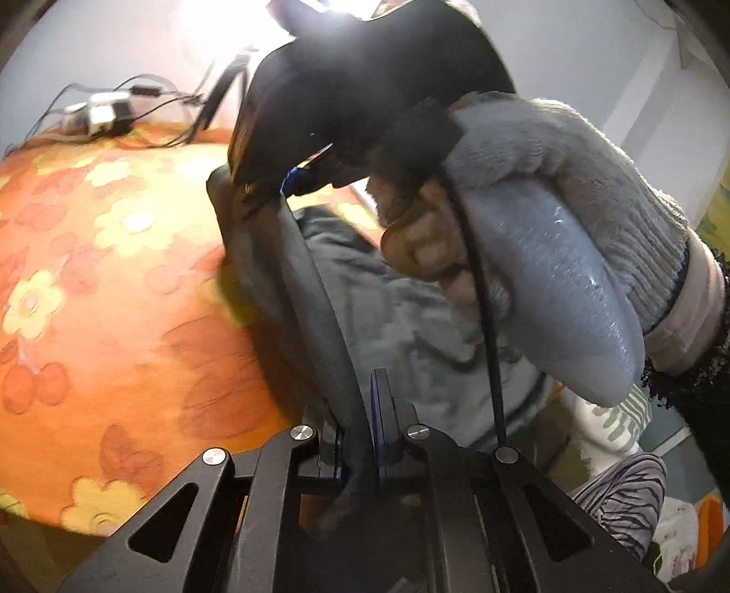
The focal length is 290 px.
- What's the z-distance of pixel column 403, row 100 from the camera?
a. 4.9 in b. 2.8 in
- b. 2.8 in
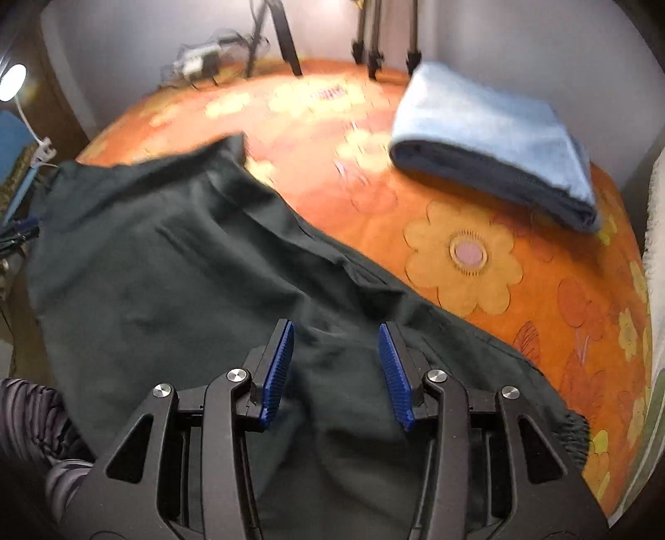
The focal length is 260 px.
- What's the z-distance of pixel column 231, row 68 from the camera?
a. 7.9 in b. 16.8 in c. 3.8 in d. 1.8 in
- b. 16.8 in
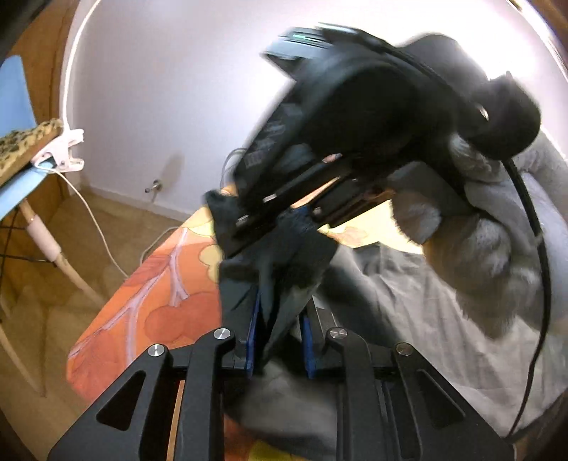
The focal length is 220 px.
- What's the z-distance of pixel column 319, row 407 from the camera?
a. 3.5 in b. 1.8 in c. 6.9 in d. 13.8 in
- a. 3.5 in
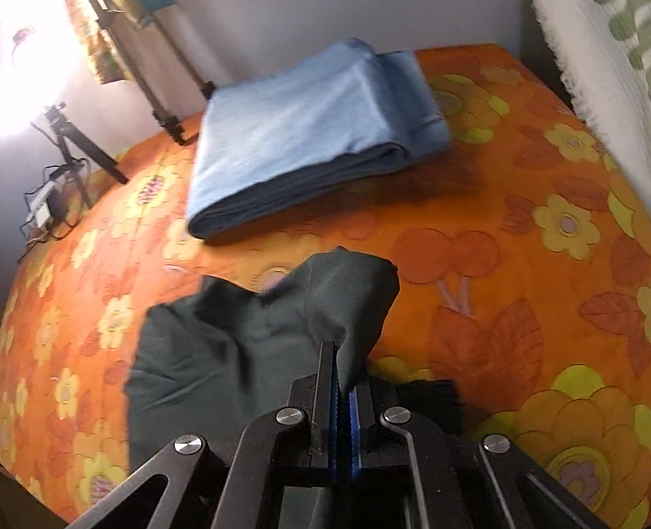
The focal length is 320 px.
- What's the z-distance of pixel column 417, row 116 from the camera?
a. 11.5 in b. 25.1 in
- a. 11.5 in
